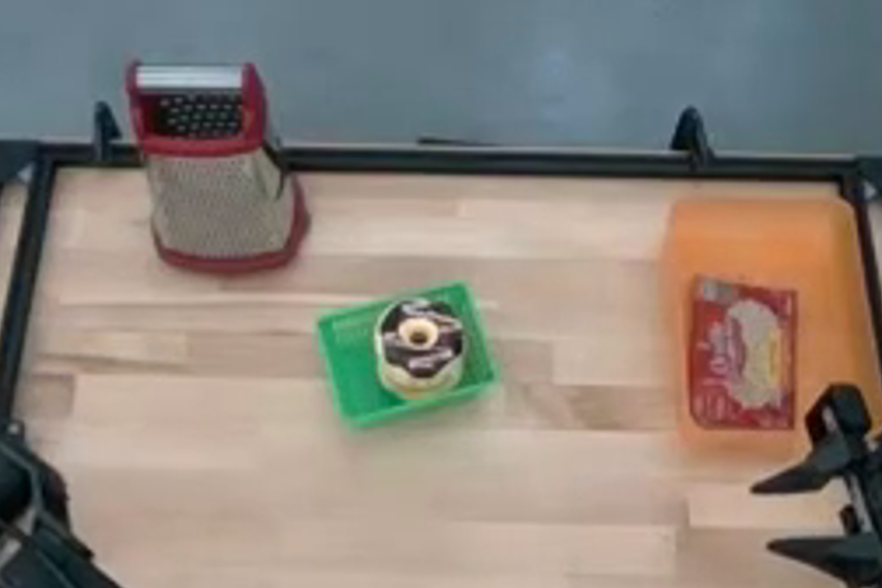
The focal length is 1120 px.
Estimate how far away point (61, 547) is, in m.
0.651
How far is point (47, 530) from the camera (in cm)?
65.8
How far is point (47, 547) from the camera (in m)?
0.650
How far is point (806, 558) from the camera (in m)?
0.823
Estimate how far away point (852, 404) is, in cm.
84.9
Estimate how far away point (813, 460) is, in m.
0.841
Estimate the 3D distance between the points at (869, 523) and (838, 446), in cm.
6.1
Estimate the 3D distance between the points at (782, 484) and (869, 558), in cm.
8.1
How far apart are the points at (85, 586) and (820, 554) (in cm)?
51.3
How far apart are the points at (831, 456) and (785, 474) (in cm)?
3.6
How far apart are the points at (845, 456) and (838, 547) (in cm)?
6.9
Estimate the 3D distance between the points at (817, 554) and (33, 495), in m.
0.546
